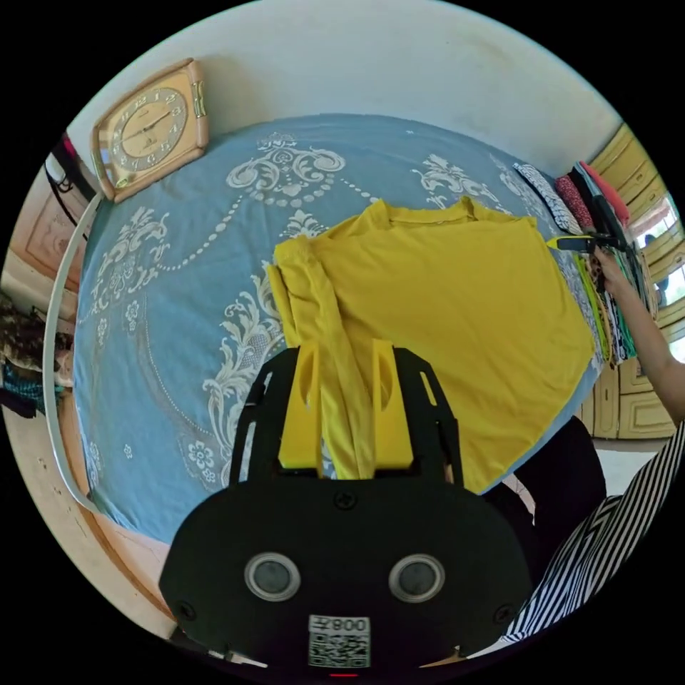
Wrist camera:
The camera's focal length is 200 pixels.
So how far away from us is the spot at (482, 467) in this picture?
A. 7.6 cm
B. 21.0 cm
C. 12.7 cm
B. 21.0 cm
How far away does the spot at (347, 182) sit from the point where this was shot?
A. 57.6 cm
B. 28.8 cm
B. 28.8 cm
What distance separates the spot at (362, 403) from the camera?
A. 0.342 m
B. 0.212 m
B. 0.212 m
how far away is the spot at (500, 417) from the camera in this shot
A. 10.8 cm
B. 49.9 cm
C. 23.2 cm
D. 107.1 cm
C. 23.2 cm
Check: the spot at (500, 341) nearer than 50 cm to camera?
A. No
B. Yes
B. Yes
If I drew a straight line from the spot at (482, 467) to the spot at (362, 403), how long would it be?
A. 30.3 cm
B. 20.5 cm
B. 20.5 cm
